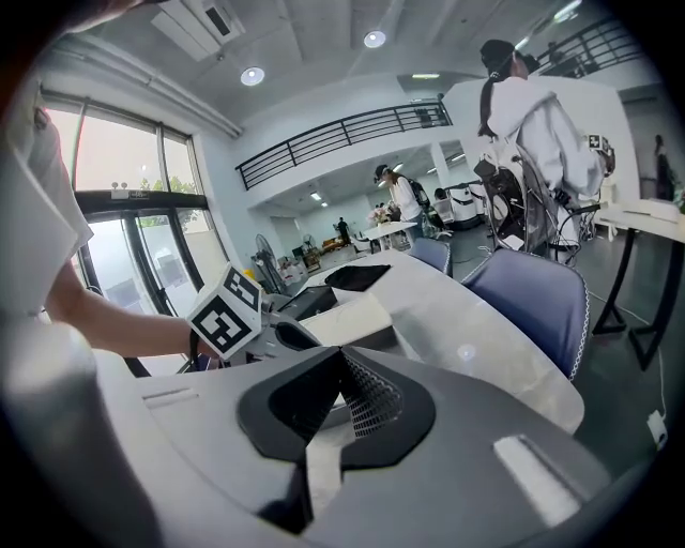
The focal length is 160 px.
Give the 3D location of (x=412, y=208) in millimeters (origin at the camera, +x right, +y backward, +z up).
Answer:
(929, -2001, 820)

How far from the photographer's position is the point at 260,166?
3.561 metres

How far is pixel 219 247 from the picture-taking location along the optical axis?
2.942 meters

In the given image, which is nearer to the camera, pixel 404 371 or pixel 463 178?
pixel 404 371

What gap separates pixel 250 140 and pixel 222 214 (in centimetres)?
234.7

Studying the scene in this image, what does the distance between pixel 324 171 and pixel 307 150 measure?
743 millimetres

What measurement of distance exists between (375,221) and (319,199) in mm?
3766

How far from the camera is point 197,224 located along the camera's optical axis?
8.325 feet

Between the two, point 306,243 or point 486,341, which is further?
point 306,243

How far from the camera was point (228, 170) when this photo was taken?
3.193 m

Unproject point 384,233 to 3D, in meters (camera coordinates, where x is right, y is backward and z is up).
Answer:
(0.478, -1.810, 0.408)

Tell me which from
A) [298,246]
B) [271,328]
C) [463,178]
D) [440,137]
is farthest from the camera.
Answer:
[298,246]

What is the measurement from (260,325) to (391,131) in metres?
4.863

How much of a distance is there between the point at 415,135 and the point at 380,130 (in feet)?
2.934

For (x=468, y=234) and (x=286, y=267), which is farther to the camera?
(x=286, y=267)

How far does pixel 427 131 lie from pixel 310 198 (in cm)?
389.3

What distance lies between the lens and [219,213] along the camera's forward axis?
2.794m

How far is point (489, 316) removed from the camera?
0.275 meters

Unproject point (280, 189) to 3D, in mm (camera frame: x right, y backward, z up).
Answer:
(-1578, -3719, 2009)

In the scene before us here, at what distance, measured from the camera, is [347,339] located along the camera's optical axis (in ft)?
1.001

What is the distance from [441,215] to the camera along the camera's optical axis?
2.889 meters

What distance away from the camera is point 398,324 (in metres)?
0.389

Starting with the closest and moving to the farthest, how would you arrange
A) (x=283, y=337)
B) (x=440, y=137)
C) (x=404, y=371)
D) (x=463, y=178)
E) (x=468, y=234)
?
(x=404, y=371)
(x=283, y=337)
(x=468, y=234)
(x=440, y=137)
(x=463, y=178)
